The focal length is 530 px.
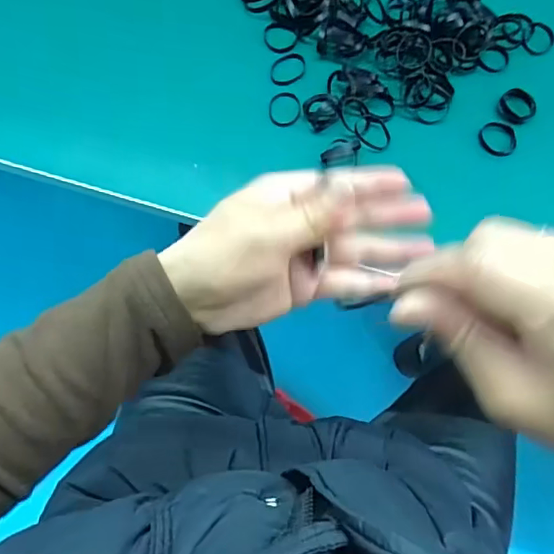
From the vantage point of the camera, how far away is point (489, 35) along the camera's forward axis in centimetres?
39.6

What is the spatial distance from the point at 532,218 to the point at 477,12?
0.530 ft

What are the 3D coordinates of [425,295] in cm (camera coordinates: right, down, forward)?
(5.5, 0.7, 19.8)

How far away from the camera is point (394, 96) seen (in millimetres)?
403

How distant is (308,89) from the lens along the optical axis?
40.4cm

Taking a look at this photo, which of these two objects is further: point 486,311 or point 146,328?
point 146,328

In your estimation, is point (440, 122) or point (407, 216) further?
point (440, 122)

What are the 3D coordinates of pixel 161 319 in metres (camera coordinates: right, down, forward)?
(-0.058, 0.021, 0.270)

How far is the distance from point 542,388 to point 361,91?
0.278 m

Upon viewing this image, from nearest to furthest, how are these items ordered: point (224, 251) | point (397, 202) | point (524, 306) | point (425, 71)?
point (524, 306) < point (224, 251) < point (397, 202) < point (425, 71)

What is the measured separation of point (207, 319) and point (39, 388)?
8.8cm

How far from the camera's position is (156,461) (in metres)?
0.390

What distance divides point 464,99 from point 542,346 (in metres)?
0.287

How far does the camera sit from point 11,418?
257 millimetres

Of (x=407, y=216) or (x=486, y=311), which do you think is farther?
(x=407, y=216)

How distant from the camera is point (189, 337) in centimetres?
28.7

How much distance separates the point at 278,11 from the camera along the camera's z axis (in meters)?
0.414

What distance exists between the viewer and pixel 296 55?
0.412 meters

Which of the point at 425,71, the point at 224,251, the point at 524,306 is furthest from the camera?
the point at 425,71

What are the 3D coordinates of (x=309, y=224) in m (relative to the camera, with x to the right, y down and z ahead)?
(0.016, -0.026, 0.268)

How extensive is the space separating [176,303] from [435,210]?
22.9 cm

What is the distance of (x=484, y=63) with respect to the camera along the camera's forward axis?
0.412 metres

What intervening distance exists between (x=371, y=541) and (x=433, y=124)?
0.317 m
